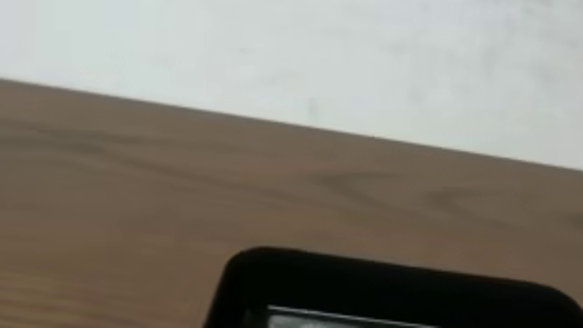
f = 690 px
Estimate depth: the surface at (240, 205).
The range from the camera to the surface at (240, 205) is 49.1 cm.
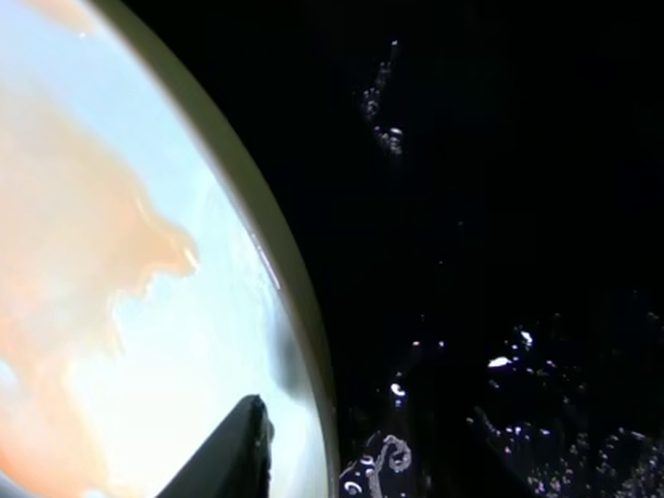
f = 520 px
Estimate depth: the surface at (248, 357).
The range from the camera to the surface at (248, 357) is 10.3 cm.
